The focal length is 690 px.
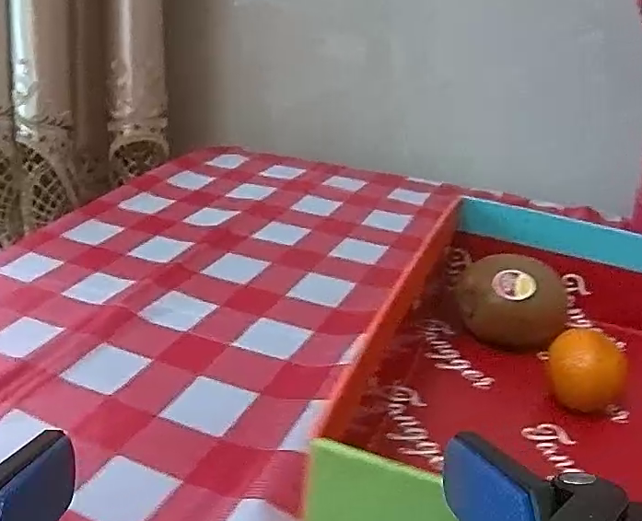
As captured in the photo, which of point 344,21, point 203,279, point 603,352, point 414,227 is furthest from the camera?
point 344,21

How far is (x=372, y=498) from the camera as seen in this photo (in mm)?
187

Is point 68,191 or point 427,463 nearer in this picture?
point 427,463

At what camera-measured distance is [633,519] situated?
0.09 metres

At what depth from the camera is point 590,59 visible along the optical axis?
0.56 meters

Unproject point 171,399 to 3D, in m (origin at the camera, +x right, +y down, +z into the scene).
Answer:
(-0.066, 0.062, 0.296)

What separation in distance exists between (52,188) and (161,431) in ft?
1.39

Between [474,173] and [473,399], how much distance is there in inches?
14.44

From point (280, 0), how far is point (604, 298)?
43.7 centimetres

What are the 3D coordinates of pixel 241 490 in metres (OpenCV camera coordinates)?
(-0.029, 0.086, 0.247)

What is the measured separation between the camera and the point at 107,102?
26.12 inches

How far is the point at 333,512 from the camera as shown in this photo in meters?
0.20

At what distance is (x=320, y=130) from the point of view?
0.68 metres

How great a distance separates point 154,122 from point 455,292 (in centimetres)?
42.9

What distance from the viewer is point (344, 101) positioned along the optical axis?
26.07 inches

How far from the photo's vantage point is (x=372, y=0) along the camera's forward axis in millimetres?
617

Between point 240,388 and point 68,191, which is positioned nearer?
point 240,388

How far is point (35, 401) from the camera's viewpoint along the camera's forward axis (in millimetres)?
284

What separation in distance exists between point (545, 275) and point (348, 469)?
0.652ft

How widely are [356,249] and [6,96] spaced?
0.39 metres

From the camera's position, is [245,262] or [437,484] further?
[245,262]

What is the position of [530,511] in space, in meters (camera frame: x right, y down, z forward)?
(0.035, 0.041, 0.105)

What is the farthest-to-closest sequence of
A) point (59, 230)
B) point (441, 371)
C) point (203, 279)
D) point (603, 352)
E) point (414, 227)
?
1. point (414, 227)
2. point (59, 230)
3. point (203, 279)
4. point (441, 371)
5. point (603, 352)
